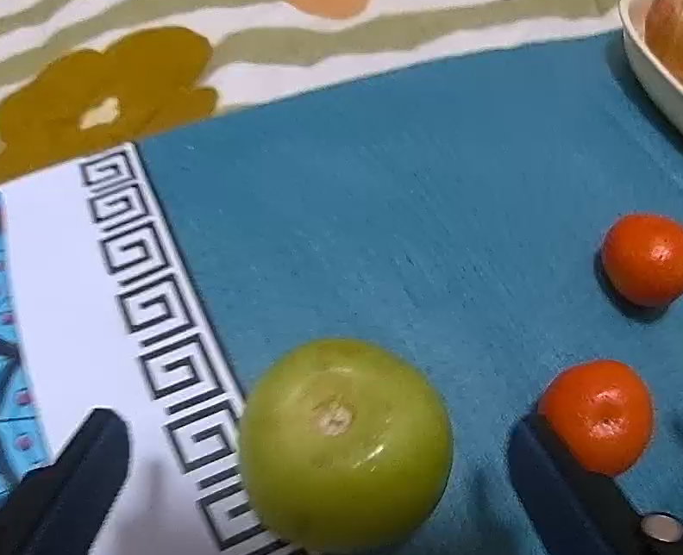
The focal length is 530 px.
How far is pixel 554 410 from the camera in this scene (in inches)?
5.47

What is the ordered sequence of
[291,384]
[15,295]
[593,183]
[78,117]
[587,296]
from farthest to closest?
1. [78,117]
2. [593,183]
3. [587,296]
4. [15,295]
5. [291,384]

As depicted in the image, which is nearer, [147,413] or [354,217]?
[147,413]

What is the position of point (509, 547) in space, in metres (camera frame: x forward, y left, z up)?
(0.137, -0.050, -0.080)

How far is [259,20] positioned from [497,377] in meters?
0.55

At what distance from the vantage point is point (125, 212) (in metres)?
0.19

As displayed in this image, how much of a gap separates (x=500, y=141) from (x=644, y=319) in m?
0.10

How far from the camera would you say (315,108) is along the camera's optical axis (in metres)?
0.23

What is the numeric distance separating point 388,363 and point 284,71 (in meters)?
0.48

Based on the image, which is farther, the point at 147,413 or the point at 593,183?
the point at 593,183

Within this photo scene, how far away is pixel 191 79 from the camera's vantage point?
1.651 ft

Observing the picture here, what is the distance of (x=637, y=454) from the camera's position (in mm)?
133

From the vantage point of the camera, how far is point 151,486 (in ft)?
0.45

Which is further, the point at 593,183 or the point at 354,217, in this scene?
the point at 593,183

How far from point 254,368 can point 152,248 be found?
0.194ft

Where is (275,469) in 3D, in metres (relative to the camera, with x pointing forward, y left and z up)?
(0.106, 0.014, -0.040)

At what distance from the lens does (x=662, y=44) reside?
0.25m

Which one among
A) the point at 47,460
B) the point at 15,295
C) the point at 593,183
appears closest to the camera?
the point at 47,460

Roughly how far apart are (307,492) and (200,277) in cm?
9.6

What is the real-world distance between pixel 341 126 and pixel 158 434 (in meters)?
0.15

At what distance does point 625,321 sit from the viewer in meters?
0.18

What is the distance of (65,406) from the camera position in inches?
5.74

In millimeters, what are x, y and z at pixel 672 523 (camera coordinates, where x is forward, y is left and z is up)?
(66, -53, -39)
